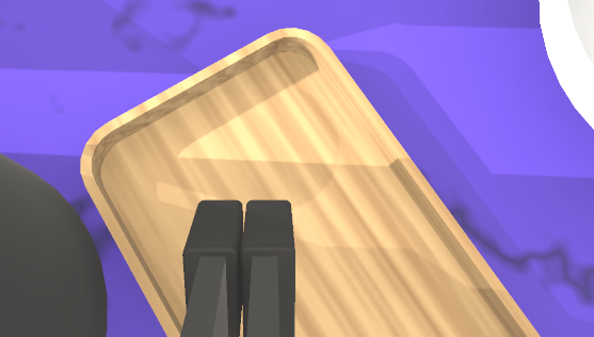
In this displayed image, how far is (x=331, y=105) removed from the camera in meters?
0.140

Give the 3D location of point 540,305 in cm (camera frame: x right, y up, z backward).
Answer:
(6.1, -3.4, -13.6)

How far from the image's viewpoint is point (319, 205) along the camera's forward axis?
0.133 metres

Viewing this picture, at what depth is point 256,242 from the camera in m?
0.095

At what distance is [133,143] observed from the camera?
0.433 feet

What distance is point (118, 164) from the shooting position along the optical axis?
0.130 meters

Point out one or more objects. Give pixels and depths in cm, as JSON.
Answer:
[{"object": "tray", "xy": [353, 229], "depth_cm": 13.2}]

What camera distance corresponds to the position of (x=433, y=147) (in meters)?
0.143

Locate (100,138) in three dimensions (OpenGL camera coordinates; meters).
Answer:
(-0.048, 0.007, -0.123)

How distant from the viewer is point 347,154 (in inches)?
5.39

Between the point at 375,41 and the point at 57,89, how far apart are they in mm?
91

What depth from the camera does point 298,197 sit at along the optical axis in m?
0.133
